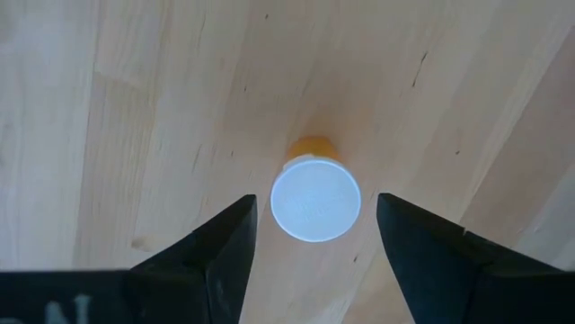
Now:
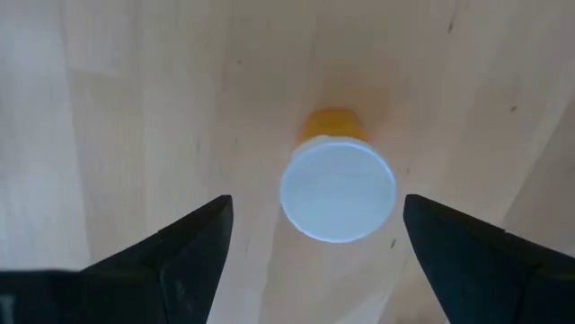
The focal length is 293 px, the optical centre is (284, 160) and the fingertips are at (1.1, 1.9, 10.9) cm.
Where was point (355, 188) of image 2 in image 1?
[330, 198]
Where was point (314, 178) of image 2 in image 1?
[300, 187]
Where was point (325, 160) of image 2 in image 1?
[310, 173]
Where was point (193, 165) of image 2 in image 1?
[192, 170]
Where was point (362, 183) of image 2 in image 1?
[336, 194]
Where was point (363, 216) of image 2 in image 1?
[334, 221]
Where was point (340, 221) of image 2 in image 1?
[316, 224]
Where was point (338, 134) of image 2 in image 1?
[321, 155]
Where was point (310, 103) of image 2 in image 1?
[298, 128]
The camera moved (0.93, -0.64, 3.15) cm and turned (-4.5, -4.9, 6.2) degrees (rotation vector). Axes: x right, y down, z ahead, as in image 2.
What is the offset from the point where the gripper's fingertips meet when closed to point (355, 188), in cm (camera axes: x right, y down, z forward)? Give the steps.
Same point in image 1: (330, 198)
Lens distortion: small
Without the rotation = (330, 198) rotated by (4.5, 4.9, -6.2) degrees = (358, 169)
Parallax in y = 169 - 188 = -19 px
Pixels from centre = 169 - 160 = 9 px
Depth = (focal length * move down - pixels from centre * move ahead) / parallax = (293 * (-0.64) - 9 * 3.15) / (-19) = (-187.52 - 28.35) / (-19) = -215.87 / (-19) = 11.4 cm
Right of the camera = (x - centre x) * depth / focal length = (355 - 284) * 11.4 / 293 = 2.8 cm
Down from the camera = (y - centre y) * depth / focal length = (188 - 160) * 11.4 / 293 = 1.1 cm
Offset = (right, down, depth) - fingertips = (2.8, 1.1, 11.4) - (1.1, 1.9, 10.9) = (1.7, -0.8, 0.5) cm
If I closed now, would that point be between the fingertips? maybe
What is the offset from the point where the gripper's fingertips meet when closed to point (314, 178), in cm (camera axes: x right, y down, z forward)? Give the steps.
Same point in image 1: (300, 187)
Lens distortion: small
Without the rotation = (300, 187) rotated by (4.5, 4.9, -6.2) degrees = (327, 161)
Parallax in y = 161 - 178 = -17 px
Pixels from centre = 161 - 160 = 1 px
Depth = (focal length * move down - pixels from centre * move ahead) / parallax = (293 * (-0.64) - 1 * 3.15) / (-17) = (-187.52 - 3.15) / (-17) = -190.67 / (-17) = 11.2 cm
Right of the camera = (x - centre x) * depth / focal length = (314 - 284) * 11.2 / 293 = 1.1 cm
Down from the camera = (y - centre y) * depth / focal length = (178 - 160) * 11.2 / 293 = 0.7 cm
Offset = (right, down, depth) - fingertips = (1.1, 0.7, 11.2) - (1.1, 1.9, 10.9) = (0.0, -1.2, 0.3) cm
If I closed now, would that point be between the fingertips? maybe
